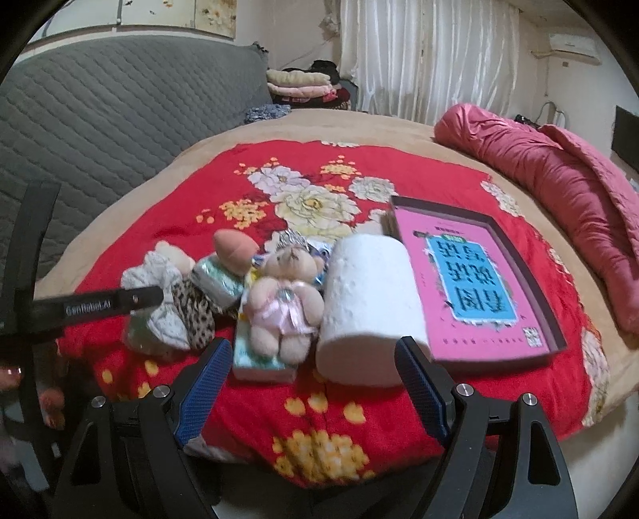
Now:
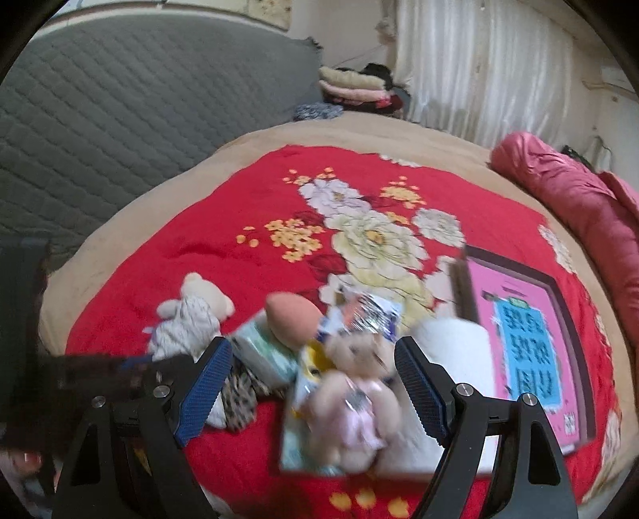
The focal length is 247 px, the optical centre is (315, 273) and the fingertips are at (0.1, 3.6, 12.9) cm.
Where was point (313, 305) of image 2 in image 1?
[251, 239]
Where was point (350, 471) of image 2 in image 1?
[289, 360]
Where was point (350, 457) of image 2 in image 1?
[286, 345]
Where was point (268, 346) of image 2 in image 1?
[218, 272]
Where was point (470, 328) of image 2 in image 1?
[386, 241]
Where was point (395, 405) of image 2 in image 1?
[319, 298]
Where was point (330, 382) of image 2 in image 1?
[262, 284]
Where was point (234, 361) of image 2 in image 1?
[194, 291]
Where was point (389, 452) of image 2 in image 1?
[319, 337]
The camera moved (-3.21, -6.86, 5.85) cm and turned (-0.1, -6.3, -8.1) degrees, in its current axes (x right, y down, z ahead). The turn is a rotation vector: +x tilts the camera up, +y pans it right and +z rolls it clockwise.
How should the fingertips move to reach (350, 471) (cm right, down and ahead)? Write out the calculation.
Same point in image 1: (289, 360)
Lens distortion: too large to triangulate
Estimated depth ~ 13.0 cm
Right of the camera ~ 2.5 cm
Down from the camera ~ 13.8 cm
From the fingertips = (right, down, depth) - fingertips = (2.5, 13.8, 13.0) - (0.1, 3.6, 12.9) = (2.4, 10.2, 0.1) cm
Is that point where the fingertips would close? no
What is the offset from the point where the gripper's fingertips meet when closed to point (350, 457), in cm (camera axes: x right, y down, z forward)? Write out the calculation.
Same point in image 1: (286, 345)
Lens distortion: too large to triangulate
Estimated depth ~ 13.0 cm
Right of the camera ~ 2.3 cm
Down from the camera ~ 12.3 cm
From the fingertips = (right, down, depth) - fingertips = (2.3, 12.3, 13.0) - (0.1, 3.6, 12.9) = (2.2, 8.7, 0.1) cm
Is that point where the fingertips would close? no
